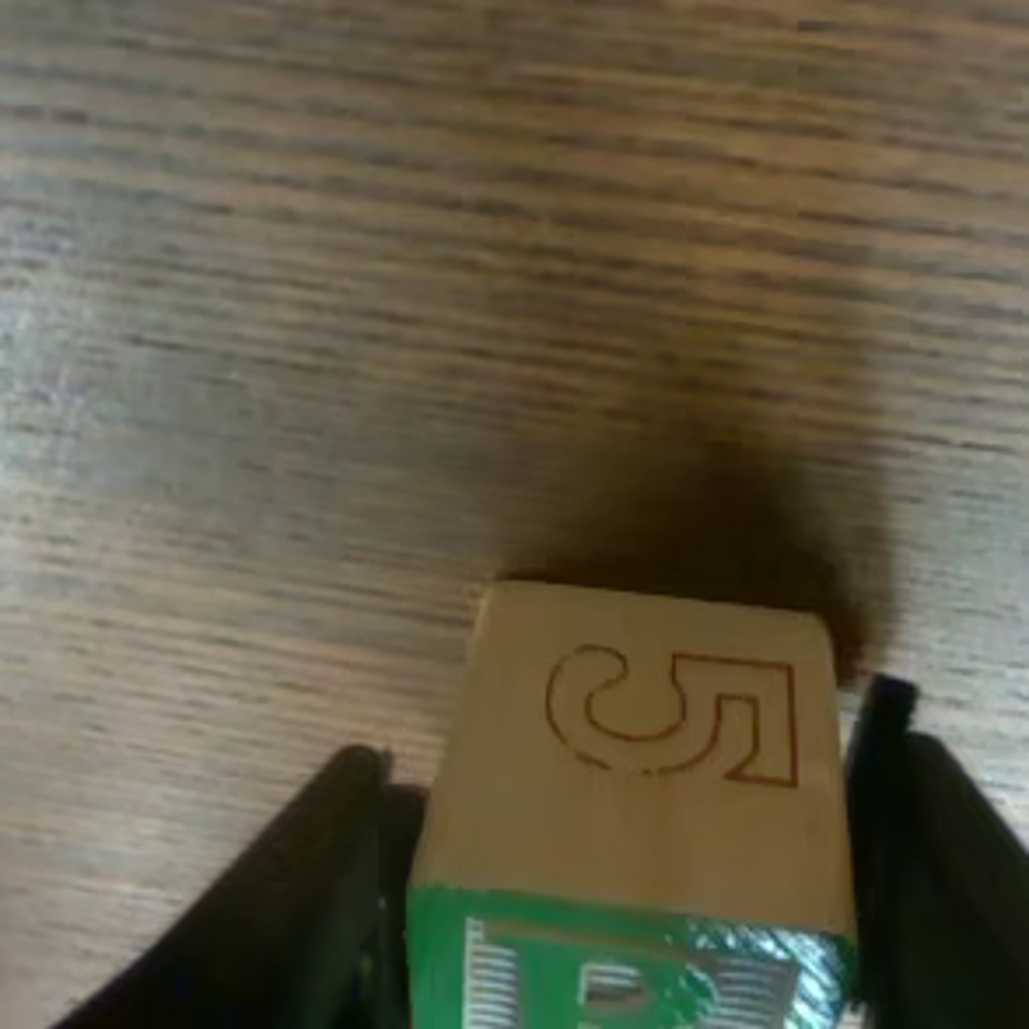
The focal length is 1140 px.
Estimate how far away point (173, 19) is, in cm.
7.8
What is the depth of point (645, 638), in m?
0.092
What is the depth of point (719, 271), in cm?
8.3
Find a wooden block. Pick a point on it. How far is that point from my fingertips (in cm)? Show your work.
Where the fingertips would meet: pixel (561, 812), depth ~ 9.5 cm
Wooden block: pixel (631, 883), depth ~ 7.5 cm
Ahead = object depth - fingertip depth = 7.5 - 9.5 = -2.0 cm
Right of the fingertips ~ 0.5 cm
Down from the fingertips ~ -0.2 cm
Total distance = sqrt(ahead**2 + right**2 + down**2) = sqrt((-2.0)**2 + 0.5**2 + (-0.2)**2) = 2.1 cm
